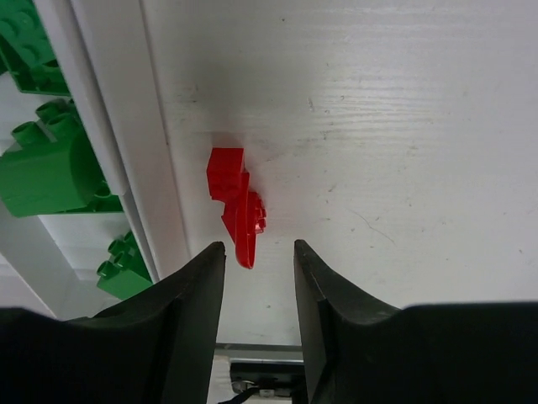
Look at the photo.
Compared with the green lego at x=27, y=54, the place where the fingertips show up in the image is lower.
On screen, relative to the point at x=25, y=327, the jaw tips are higher.
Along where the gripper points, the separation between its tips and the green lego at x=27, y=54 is 2.1 cm.
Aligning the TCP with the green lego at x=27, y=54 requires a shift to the left.
